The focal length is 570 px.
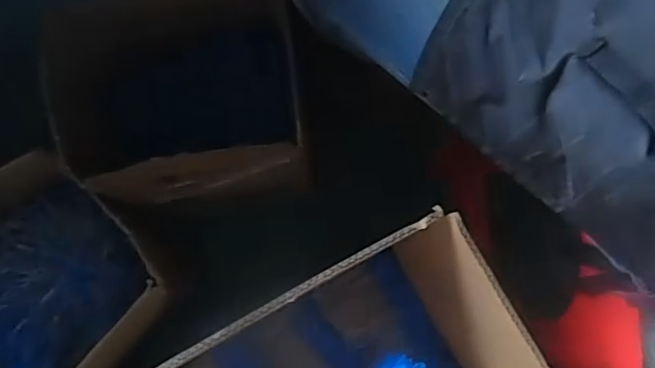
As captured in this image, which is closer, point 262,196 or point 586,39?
point 586,39

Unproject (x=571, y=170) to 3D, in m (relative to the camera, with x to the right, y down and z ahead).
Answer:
(0.166, -0.009, 0.387)

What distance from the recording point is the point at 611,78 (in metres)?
0.357

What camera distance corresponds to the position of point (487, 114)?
1.347 ft

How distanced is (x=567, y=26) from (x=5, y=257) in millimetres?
724

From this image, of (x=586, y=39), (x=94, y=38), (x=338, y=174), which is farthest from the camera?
(x=338, y=174)

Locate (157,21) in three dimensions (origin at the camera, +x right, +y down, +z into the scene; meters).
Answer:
(-0.215, -0.207, 0.717)

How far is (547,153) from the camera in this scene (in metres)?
0.393

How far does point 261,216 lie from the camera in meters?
0.811

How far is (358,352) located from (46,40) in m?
0.595

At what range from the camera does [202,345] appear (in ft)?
1.567

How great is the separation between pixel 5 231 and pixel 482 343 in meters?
0.644

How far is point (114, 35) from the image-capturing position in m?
0.722

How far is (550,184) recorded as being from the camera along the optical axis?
41.2 centimetres

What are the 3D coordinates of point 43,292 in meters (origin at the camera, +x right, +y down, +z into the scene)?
(-0.371, 0.142, 0.740)

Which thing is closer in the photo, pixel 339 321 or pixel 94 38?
pixel 94 38

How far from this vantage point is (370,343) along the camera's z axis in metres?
0.834

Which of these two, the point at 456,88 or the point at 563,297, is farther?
the point at 563,297

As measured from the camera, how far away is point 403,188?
2.625 ft

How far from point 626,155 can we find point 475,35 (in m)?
0.124

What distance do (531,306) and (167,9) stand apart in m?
0.557

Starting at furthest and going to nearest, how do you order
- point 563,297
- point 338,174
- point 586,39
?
point 338,174
point 563,297
point 586,39

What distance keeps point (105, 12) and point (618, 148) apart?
1.988 ft
